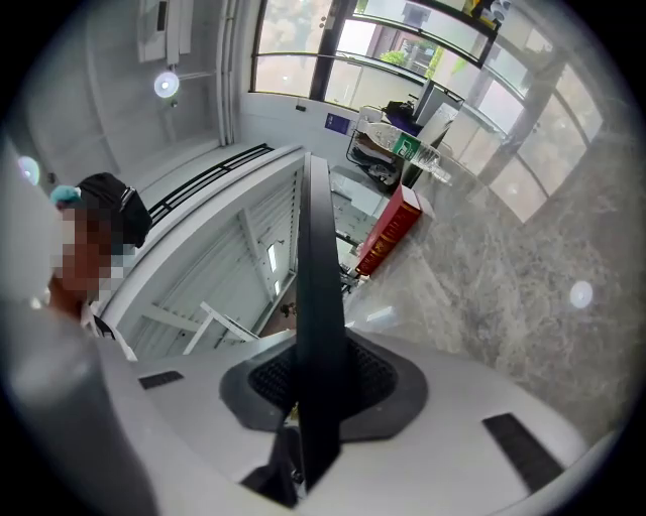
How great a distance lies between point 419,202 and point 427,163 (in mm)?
102

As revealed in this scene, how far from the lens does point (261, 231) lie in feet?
11.039

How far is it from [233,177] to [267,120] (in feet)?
7.069

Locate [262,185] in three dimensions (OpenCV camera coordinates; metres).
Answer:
(-0.994, -1.102, 2.225)

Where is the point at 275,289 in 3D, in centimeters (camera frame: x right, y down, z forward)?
(-194.8, 137.6, 570.5)

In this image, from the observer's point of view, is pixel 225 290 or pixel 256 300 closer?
pixel 225 290

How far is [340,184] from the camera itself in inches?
116.93

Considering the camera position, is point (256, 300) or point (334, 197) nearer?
point (334, 197)

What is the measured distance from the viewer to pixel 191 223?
145.8cm

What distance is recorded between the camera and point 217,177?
7.518ft

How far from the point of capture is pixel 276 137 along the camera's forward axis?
3010 millimetres

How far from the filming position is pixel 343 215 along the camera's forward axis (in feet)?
11.032

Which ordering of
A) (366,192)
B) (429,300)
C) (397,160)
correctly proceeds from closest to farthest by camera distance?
(429,300), (397,160), (366,192)

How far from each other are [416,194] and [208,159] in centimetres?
440.2

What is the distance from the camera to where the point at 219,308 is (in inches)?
116.49

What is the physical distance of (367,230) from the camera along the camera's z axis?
3.361m

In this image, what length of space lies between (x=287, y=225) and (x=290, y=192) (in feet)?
3.691

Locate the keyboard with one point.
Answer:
(317,293)
